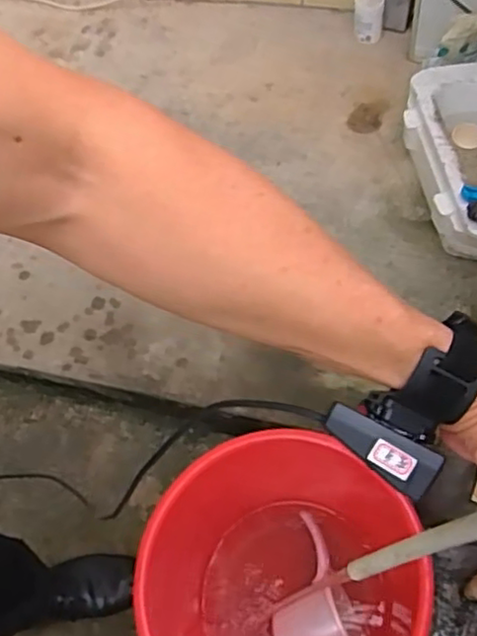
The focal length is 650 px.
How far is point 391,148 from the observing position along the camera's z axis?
147.0cm

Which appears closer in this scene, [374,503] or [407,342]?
[407,342]

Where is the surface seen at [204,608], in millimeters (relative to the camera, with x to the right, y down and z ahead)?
(-52, 463, 1055)

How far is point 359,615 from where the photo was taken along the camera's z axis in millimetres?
1034

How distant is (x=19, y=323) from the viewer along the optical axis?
1.34 metres

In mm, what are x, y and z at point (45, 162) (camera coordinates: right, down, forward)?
(-80, -65, 278)

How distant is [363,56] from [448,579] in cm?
125.6

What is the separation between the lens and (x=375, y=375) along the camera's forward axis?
34.7cm

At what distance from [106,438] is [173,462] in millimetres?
148

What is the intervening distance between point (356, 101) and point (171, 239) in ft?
4.54

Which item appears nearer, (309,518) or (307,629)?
(307,629)

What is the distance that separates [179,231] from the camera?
302 millimetres

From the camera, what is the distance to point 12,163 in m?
0.27

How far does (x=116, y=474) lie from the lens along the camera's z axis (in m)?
1.26

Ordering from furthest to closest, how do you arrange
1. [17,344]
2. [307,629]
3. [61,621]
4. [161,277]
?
[17,344], [61,621], [307,629], [161,277]

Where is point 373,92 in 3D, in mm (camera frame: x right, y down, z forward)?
(331, -550, 1561)

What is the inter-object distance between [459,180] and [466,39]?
0.38 metres

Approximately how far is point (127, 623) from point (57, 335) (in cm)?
55.0

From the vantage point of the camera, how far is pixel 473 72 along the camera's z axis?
1.36 meters

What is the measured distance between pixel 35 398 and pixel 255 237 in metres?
1.14

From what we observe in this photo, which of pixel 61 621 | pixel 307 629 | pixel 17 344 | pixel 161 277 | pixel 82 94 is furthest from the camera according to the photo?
pixel 17 344

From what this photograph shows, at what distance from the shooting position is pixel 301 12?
171.1 centimetres

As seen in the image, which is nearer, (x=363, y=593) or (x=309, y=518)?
(x=363, y=593)
